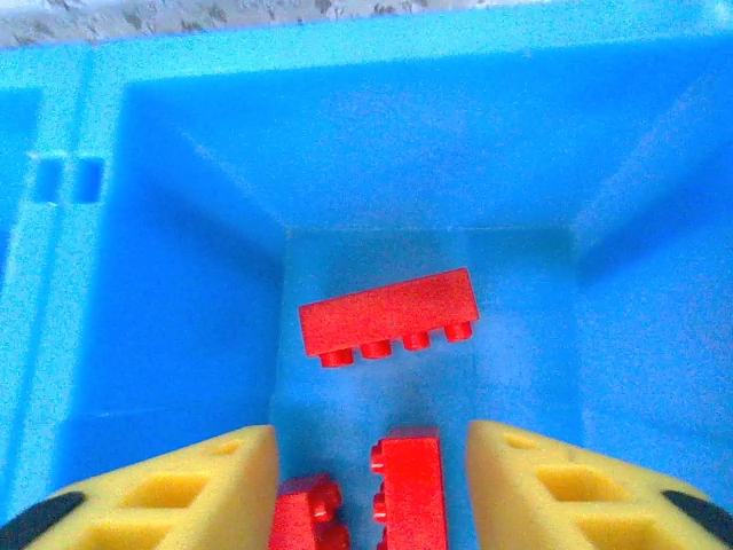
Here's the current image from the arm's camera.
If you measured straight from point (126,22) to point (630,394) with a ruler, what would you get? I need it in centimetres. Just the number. 31.7
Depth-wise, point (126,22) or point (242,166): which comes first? point (242,166)
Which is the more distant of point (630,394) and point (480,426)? point (630,394)
